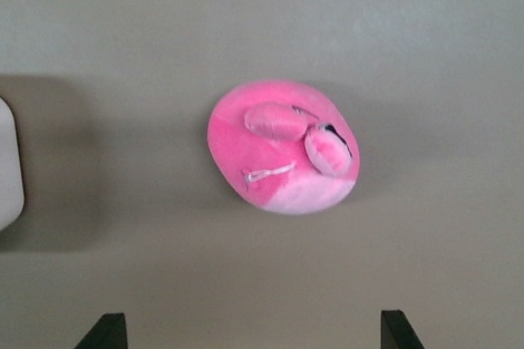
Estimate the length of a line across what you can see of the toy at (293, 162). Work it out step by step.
Physical size ~ 16.8 cm
Edge pixels: (242, 85), (324, 209)
Size in the image = sqrt((324 - 242)**2 + (209 - 85)**2) = 149 px
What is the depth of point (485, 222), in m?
0.596
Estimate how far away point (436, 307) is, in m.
0.628
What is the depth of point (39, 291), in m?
0.647
